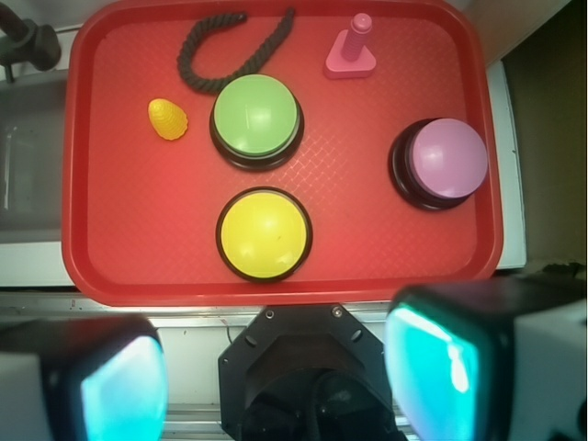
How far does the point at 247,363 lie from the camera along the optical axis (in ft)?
0.857

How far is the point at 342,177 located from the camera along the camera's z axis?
0.956 feet

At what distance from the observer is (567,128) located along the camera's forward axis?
0.786 feet

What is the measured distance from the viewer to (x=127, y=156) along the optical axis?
0.288 meters

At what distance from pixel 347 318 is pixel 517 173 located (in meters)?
0.232

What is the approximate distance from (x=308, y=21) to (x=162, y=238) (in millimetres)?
262

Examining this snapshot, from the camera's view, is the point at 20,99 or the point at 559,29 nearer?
the point at 559,29

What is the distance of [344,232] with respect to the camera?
288 millimetres

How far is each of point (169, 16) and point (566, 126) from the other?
1.281 ft

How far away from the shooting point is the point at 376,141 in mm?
294

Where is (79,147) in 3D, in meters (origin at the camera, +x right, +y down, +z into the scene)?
(-0.190, -0.074, 0.278)

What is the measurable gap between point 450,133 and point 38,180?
1.298 ft

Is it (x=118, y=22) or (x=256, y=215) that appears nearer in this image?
(x=256, y=215)

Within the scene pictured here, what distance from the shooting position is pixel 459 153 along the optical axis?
256 mm

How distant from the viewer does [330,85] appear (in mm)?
297

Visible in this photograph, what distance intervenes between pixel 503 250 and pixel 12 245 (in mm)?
494

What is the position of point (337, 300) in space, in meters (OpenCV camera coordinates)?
(0.052, 0.068, 0.270)

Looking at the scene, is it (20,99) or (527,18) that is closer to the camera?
(527,18)

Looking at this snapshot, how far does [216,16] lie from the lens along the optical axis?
29.2 centimetres

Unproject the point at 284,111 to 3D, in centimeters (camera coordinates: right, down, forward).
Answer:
(0.4, -9.9, 26.3)

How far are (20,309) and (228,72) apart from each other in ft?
1.038
